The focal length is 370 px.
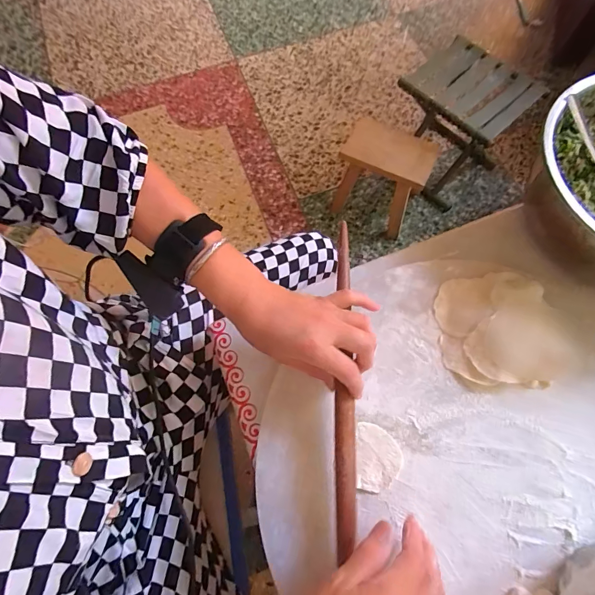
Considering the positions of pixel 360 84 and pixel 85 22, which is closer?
pixel 360 84

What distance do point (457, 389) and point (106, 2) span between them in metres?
2.00

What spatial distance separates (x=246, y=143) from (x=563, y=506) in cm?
126.2

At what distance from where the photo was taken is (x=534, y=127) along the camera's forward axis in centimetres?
129.1

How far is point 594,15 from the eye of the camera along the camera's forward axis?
1217 millimetres

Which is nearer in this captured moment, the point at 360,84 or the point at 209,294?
the point at 209,294

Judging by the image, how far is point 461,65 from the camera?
955 mm

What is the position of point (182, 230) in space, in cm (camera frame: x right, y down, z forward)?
(-10.3, -6.1, 32.6)

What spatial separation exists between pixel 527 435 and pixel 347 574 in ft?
0.76

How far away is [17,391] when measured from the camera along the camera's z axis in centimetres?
22.1

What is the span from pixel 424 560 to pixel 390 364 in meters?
0.17

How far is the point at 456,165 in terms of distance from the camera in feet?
3.96

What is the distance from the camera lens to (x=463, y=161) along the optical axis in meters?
1.19

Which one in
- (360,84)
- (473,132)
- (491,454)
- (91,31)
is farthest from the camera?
(91,31)

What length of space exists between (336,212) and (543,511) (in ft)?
3.11

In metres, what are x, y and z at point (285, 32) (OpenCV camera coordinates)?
(-0.050, -1.077, 1.447)

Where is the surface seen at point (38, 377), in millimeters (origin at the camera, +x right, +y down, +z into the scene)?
(-166, 51, 236)

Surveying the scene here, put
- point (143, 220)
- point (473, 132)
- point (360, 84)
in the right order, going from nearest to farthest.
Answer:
point (143, 220) → point (473, 132) → point (360, 84)

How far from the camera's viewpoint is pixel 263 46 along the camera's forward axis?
4.674 ft

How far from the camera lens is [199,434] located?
0.46 metres

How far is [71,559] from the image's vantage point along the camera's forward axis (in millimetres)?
252

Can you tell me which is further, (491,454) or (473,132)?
(473,132)

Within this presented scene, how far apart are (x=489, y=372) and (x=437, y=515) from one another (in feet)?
0.49
